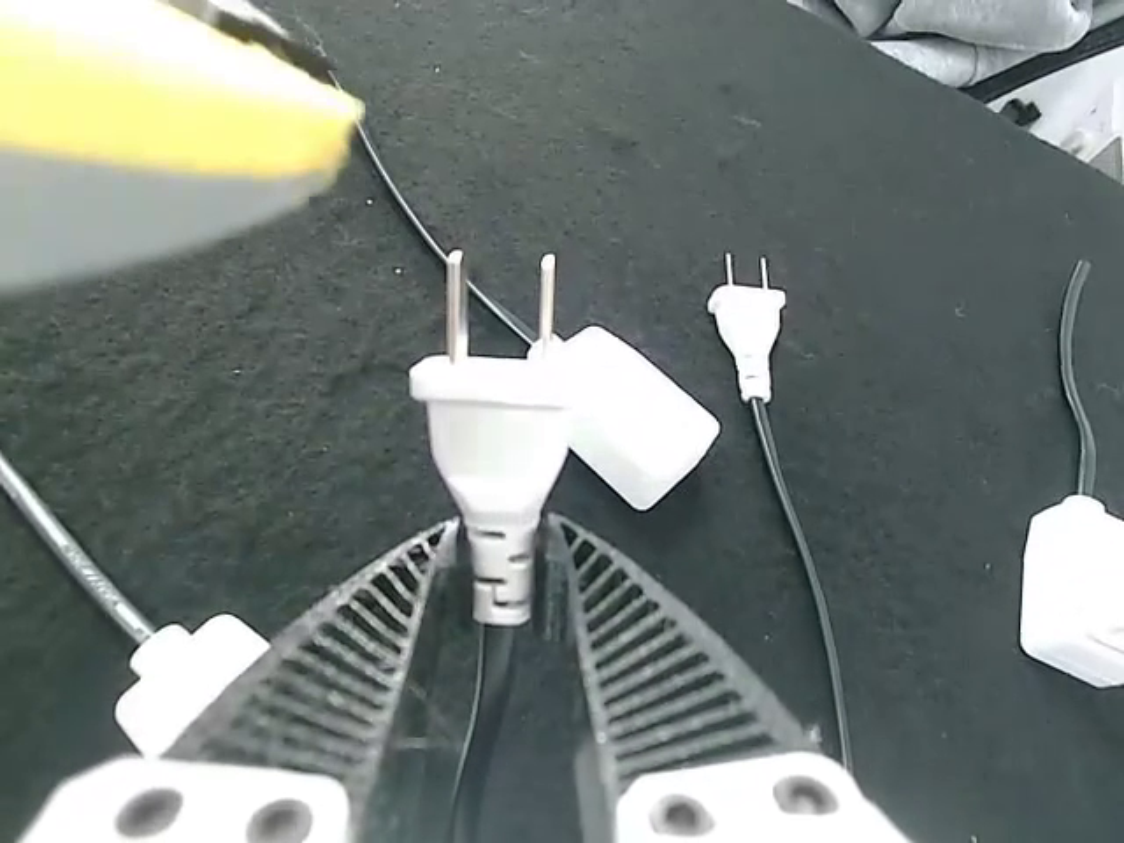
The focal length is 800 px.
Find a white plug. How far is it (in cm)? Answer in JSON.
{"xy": [1072, 624], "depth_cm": 22.6}
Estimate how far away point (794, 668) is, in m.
0.211
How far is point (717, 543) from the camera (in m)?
0.223
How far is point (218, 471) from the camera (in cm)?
19.7
